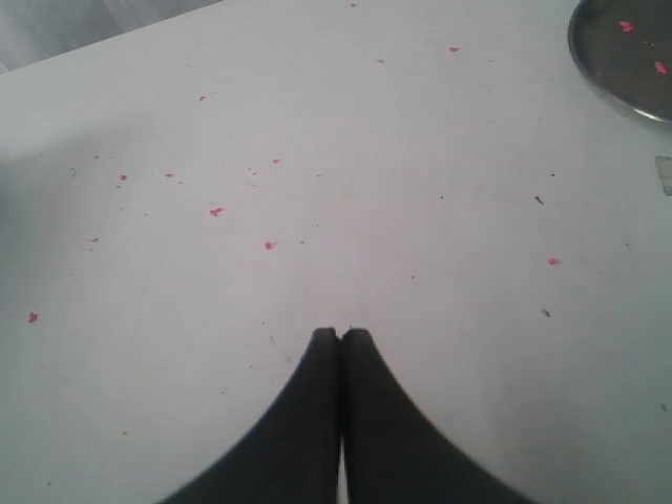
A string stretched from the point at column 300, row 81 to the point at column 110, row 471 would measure 340 mm.
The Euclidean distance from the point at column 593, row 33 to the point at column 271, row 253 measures 278 mm.
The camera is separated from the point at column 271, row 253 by 332 mm.
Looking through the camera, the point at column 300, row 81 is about 471 mm away.
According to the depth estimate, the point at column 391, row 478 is 64 mm from the camera.
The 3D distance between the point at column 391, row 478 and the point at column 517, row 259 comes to 235 mm.
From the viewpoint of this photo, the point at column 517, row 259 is 280 mm away.
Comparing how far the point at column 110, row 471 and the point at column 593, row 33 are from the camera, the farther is the point at column 593, row 33.
